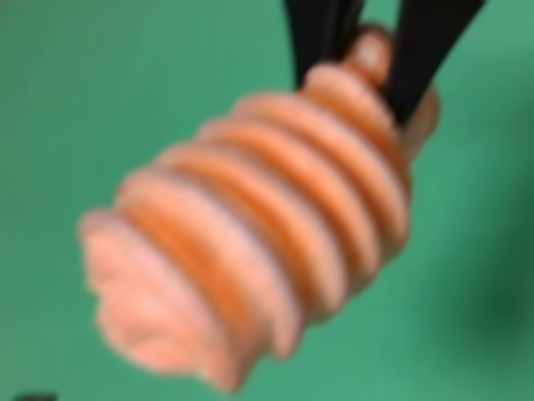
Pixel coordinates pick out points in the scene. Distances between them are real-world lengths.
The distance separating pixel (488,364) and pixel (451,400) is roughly 2.0cm.
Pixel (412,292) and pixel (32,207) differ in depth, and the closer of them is pixel (412,292).
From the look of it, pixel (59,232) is 43.8cm from the camera.
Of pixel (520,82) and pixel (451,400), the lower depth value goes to pixel (451,400).
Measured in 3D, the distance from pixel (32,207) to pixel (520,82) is 24.2cm.
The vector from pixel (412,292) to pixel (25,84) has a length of 27.0cm.
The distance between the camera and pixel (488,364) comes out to 32.6cm.
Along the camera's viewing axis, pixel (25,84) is 51.7cm out.
